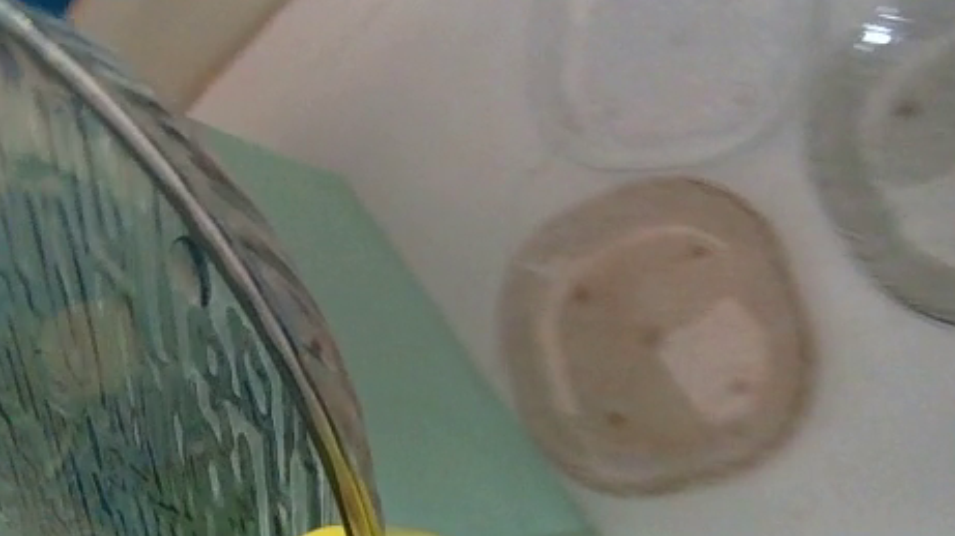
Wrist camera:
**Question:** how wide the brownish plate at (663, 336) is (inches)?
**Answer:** 5.7 inches.

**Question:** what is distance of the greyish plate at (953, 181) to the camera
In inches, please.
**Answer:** 12.6 inches.

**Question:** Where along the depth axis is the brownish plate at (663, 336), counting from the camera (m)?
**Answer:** 0.391 metres.

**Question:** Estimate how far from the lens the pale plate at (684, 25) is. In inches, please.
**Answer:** 15.7 inches.

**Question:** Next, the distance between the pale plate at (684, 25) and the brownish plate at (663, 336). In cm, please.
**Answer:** 15.3 centimetres.

